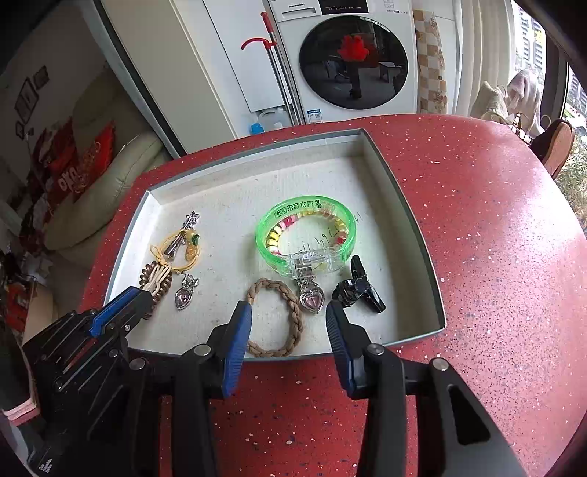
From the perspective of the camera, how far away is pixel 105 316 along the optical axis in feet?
0.383

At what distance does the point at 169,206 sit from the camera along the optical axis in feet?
0.915

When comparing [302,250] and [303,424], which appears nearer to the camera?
[303,424]

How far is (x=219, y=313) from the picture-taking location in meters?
0.173

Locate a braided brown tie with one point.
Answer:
[294, 323]

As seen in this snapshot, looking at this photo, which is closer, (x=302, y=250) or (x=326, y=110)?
(x=302, y=250)

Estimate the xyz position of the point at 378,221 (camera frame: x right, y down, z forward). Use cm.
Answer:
(7.7, -2.4, 17.9)

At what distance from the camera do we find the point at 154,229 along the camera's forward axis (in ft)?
0.857

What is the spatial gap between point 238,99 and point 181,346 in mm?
1054

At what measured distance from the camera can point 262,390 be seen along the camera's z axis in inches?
5.37

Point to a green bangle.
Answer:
[305, 235]

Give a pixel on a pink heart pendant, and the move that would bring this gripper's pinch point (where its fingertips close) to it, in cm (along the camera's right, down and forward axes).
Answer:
(182, 297), offset (-9.5, 0.6, 5.6)

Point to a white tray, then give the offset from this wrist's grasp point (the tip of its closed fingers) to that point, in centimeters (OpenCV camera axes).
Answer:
(404, 220), offset (8.5, -5.9, 2.0)

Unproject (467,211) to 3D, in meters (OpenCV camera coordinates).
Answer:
(0.173, -0.038, 0.163)

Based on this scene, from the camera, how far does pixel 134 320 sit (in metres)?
0.134

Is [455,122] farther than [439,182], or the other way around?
[455,122]

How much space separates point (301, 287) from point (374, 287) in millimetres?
54

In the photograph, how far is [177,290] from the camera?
19.6 centimetres

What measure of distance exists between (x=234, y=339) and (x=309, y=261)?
0.071m

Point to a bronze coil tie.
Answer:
[145,273]

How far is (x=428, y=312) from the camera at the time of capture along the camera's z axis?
11.8 cm

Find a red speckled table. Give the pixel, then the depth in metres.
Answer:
(477, 257), 0.140 metres

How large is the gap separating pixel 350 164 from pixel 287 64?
0.867 m
